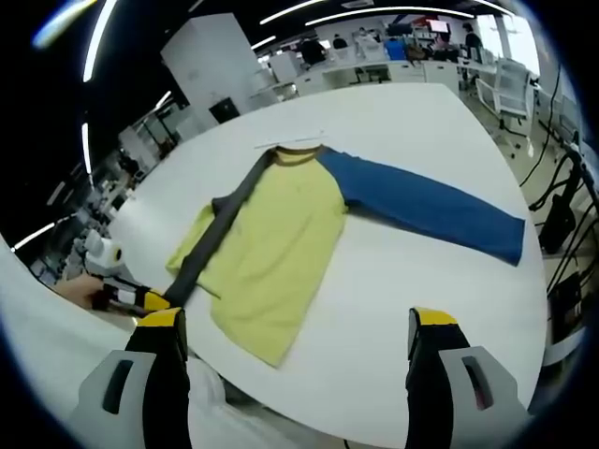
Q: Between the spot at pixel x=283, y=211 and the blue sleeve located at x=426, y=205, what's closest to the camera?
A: blue sleeve located at x=426, y=205
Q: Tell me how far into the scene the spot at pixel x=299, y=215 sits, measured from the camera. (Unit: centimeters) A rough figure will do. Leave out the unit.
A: 33
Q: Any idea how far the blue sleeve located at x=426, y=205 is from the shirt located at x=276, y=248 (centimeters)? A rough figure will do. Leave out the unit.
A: 24
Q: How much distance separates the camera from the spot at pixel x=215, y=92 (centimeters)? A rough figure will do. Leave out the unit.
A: 253
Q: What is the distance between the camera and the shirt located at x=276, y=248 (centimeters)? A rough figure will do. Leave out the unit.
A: 30
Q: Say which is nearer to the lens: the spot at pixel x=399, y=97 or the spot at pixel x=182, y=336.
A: spot at pixel x=182, y=336
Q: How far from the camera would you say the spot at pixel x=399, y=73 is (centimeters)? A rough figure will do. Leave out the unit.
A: 143
